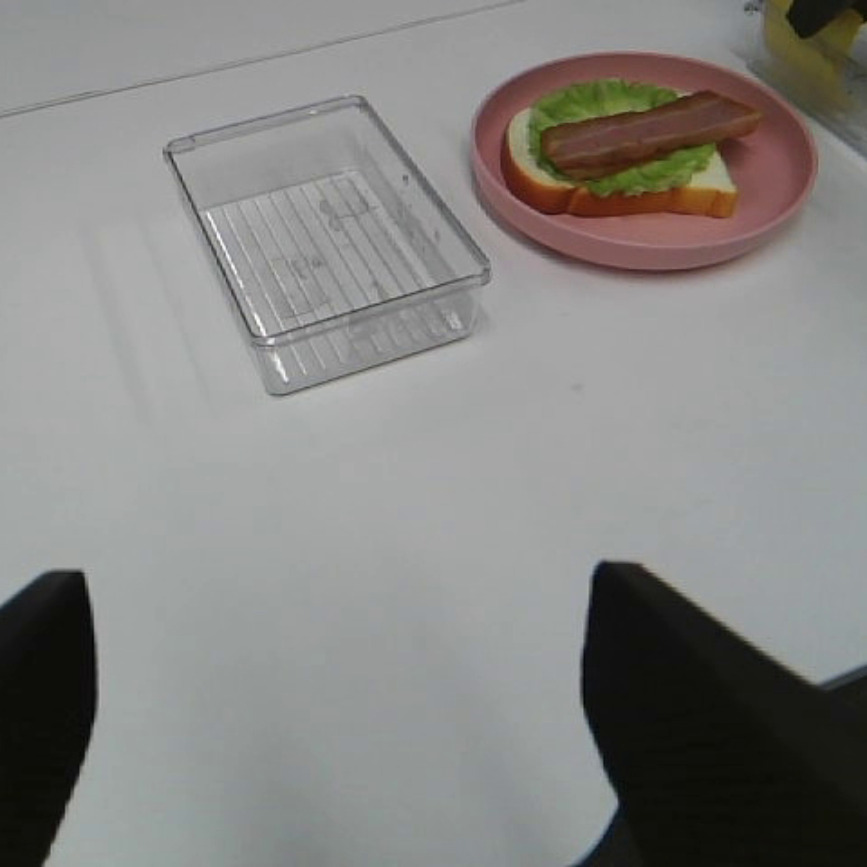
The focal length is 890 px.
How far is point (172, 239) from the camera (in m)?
0.566
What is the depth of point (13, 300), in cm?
53.3
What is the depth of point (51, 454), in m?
0.455
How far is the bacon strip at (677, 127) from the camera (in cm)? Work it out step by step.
True span ≈ 13.6 cm
Endpoints: (547, 158), (754, 109)
Apparent span = √((754 − 547)² + (158 − 109)²) = 213 px
Depth = focal length × true span / apparent span = 890 × 13.6 / 213 = 56.8 cm
